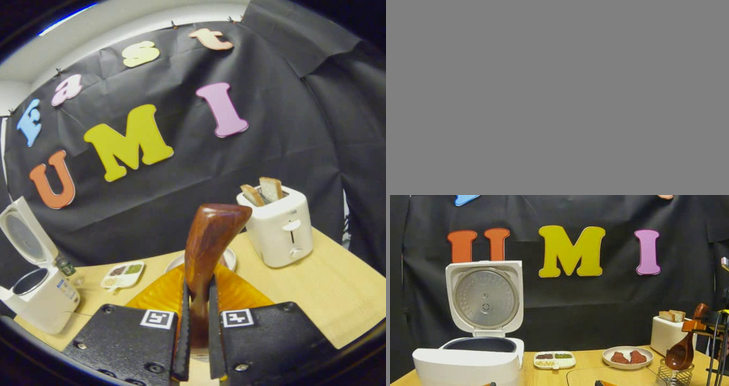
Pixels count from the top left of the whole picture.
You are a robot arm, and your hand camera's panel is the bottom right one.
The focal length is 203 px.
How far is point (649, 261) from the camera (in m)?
0.964
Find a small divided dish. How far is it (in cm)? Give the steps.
Position in the image: (554, 359)
Opposite edges: (533, 360), (575, 360)
Apparent size = 575 - 533 = 42 px
Real size ≈ 15.0 cm
Distance = focal length × real size / apparent size = 203 × 15.0 / 42 = 72.5 cm
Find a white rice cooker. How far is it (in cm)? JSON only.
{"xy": [469, 371], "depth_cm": 29.8}
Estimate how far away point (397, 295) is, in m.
0.775
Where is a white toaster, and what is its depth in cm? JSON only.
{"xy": [668, 332], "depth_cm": 63.6}
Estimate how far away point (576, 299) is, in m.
0.997
